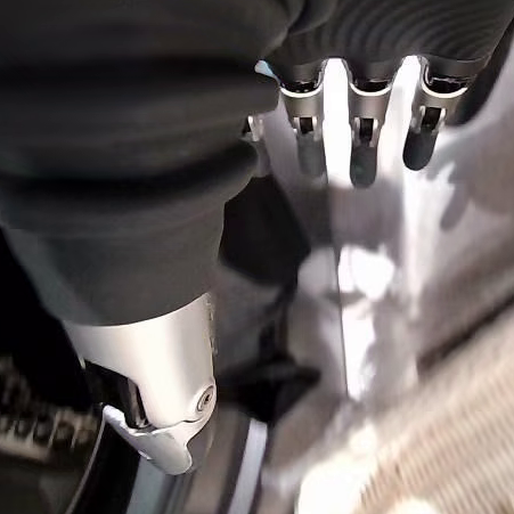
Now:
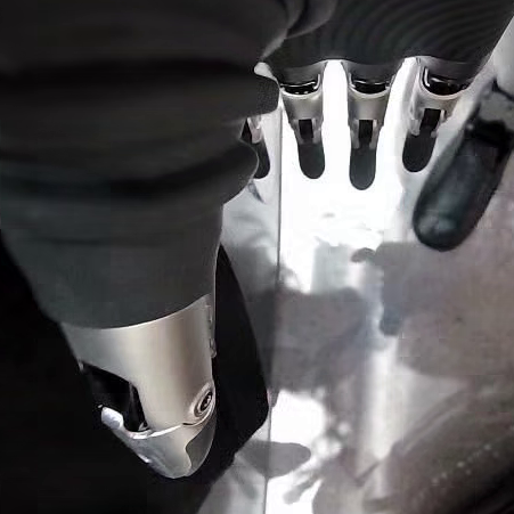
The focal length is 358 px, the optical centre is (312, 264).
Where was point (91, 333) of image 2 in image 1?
on the gripper
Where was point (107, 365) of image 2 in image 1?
on the gripper
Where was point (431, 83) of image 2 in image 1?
on the gripper
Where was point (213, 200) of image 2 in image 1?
on the gripper
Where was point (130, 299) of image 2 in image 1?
on the gripper
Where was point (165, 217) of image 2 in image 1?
on the gripper
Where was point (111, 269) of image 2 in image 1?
on the gripper
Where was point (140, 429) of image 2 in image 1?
on the gripper
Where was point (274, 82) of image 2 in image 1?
on the gripper
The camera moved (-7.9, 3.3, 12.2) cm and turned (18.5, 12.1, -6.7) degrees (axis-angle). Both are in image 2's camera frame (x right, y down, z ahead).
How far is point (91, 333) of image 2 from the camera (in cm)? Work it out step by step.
In image 1: it moves with the camera, so can't triangulate
Estimated depth ≈ 7.1 cm
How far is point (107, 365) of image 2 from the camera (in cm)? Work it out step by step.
In image 1: it moves with the camera, so can't triangulate
Estimated depth ≈ 7.6 cm
